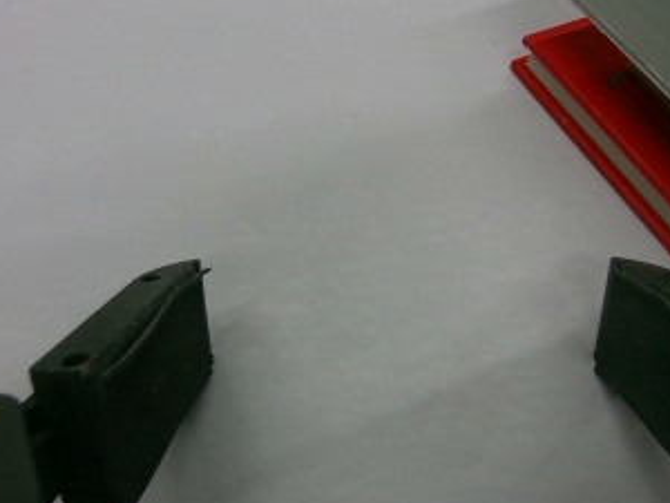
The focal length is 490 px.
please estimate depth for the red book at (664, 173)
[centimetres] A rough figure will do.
10

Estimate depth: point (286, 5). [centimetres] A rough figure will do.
15

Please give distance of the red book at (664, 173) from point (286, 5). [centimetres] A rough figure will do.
12

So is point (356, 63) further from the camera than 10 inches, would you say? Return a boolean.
False

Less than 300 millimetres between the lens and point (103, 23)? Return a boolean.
True

